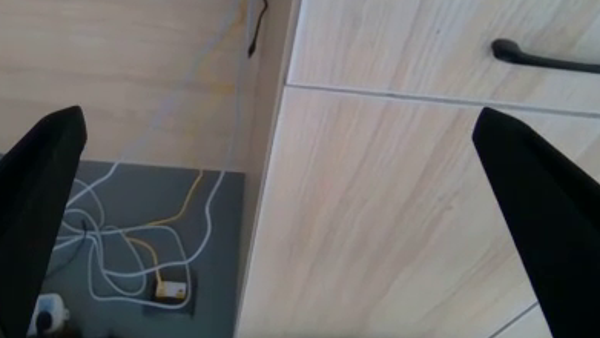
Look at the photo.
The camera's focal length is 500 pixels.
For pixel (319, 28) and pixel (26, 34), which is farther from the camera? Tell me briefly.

The more distant is pixel (26, 34).

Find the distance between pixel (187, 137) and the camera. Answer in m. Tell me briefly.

Roughly 1.200m from the viewpoint.

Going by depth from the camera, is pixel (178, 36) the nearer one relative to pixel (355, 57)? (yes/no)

no

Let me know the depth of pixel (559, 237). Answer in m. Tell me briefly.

Depth: 0.100m.

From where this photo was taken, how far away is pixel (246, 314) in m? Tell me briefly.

Around 0.872m.

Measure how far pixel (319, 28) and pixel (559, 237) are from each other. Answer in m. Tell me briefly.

The distance is about 0.332m.

